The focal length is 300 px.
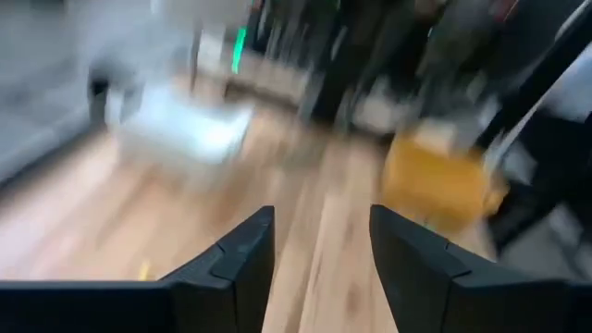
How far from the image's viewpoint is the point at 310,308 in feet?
1.24

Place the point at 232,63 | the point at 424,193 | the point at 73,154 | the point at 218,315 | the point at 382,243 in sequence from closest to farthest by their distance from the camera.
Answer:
the point at 218,315
the point at 382,243
the point at 73,154
the point at 424,193
the point at 232,63

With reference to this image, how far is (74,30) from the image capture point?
2.49 metres

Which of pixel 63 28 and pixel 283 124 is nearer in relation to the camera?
pixel 283 124

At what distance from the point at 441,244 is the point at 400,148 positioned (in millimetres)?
592

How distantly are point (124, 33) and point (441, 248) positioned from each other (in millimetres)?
3307

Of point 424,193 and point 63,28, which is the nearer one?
point 424,193

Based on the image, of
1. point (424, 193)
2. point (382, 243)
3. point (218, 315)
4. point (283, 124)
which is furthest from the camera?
point (283, 124)

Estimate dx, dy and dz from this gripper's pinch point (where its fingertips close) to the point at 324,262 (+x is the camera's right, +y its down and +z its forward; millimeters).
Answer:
(28, 117, 327)

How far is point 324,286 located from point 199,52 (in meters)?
0.49

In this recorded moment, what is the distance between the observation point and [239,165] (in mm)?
540

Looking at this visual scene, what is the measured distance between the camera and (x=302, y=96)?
30.02 inches

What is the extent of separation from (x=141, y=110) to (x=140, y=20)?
3105mm

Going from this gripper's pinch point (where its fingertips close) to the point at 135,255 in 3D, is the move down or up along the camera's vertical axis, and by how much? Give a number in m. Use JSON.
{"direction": "down", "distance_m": 0.089}

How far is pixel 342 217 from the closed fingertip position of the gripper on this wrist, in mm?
412

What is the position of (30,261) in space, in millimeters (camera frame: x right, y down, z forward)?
(-300, 104, 333)

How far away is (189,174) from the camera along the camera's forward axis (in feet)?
1.54

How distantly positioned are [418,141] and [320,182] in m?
0.23

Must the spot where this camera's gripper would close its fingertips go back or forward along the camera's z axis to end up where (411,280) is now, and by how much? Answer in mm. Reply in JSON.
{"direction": "back", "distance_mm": 34}

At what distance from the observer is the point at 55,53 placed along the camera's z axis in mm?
2165

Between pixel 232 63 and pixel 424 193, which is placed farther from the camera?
pixel 232 63

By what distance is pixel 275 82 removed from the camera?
0.78m

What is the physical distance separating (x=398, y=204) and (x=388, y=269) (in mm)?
513

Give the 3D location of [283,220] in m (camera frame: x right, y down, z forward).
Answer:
(-0.023, 0.081, 0.474)

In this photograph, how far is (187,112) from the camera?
54.0 centimetres

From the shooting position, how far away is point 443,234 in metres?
0.55

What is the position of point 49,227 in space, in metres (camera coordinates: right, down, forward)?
(-0.307, 0.072, 0.367)
